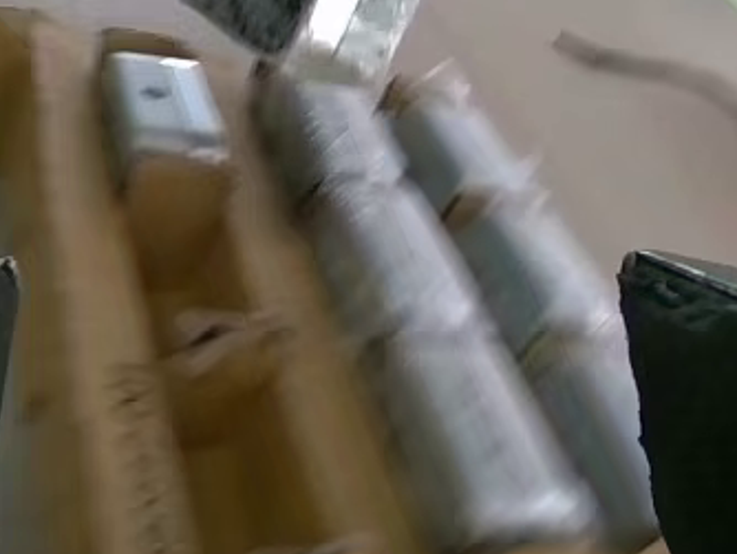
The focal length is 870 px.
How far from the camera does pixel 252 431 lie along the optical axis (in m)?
0.178

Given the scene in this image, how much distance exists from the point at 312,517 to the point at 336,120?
0.100 meters

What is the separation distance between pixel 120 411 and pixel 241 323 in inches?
1.38

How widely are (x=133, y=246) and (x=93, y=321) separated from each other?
1.13 inches

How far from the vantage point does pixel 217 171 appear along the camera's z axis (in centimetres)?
19.2

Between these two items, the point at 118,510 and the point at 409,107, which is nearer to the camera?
the point at 118,510

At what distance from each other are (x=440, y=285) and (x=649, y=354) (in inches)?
4.10

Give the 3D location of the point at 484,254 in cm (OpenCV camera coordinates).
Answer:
(3.0, -0.6, 23.7)

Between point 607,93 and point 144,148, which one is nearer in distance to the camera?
point 144,148

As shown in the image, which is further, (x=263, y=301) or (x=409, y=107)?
(x=409, y=107)

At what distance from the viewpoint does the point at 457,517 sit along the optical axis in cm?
16.8

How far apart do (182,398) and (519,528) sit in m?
0.068

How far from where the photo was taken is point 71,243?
0.587 feet

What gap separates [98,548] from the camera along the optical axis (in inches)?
5.39

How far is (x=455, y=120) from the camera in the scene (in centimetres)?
25.6

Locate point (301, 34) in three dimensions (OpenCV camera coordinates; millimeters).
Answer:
(-15, -54, 192)

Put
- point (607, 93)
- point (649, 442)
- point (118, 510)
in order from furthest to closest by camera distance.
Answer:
point (607, 93) > point (118, 510) > point (649, 442)

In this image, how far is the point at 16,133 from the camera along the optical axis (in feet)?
0.675

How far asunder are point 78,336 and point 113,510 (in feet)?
0.126

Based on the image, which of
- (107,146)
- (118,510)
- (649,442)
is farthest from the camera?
(107,146)

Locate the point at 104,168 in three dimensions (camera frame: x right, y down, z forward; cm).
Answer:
(-6.1, -2.5, 19.6)

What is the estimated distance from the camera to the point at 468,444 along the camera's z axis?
17.8cm

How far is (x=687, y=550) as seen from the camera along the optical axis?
91 mm
